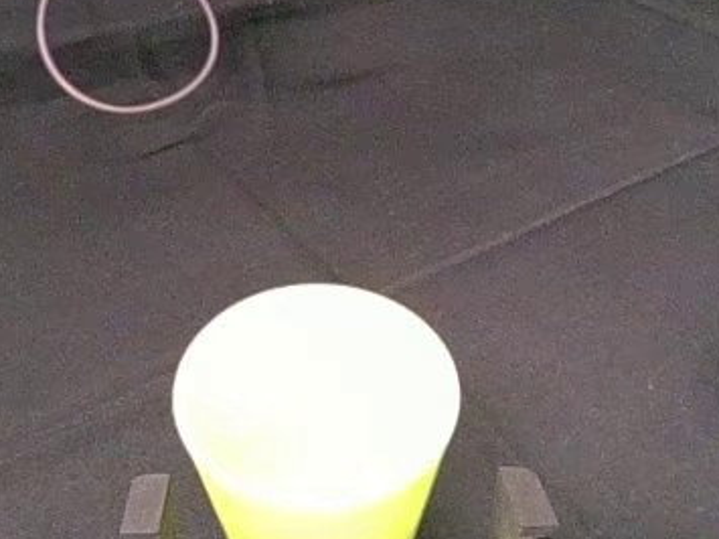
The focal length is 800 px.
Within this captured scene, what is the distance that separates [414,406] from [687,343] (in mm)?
160

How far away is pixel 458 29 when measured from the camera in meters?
0.49

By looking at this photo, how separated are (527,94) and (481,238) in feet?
0.41

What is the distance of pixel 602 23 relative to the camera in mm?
495

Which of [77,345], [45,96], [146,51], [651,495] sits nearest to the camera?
[651,495]

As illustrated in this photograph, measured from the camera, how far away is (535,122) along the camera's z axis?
0.41 meters

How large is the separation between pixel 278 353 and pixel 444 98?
0.882ft

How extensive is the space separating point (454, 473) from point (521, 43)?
0.994 feet

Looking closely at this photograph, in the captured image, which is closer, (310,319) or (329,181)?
(310,319)

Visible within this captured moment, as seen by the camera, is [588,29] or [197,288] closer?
[197,288]

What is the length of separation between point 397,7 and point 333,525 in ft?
1.38

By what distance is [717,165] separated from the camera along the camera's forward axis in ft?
1.27

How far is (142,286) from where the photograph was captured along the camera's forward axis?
319 mm

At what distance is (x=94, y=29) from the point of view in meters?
0.49

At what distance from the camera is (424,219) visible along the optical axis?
0.35 metres

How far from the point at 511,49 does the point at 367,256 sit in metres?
0.20

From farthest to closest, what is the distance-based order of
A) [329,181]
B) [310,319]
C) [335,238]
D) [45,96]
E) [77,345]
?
[45,96] → [329,181] → [335,238] → [77,345] → [310,319]

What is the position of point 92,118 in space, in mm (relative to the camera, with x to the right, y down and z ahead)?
(-143, -81, 414)

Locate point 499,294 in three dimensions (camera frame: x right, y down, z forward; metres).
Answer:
(0.054, 0.010, 0.320)

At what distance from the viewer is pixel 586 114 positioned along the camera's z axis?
1.373 ft

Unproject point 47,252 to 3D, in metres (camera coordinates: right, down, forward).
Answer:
(-0.135, -0.007, 0.334)

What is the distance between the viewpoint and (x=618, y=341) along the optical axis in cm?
30.3

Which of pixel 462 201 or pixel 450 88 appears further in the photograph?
pixel 450 88
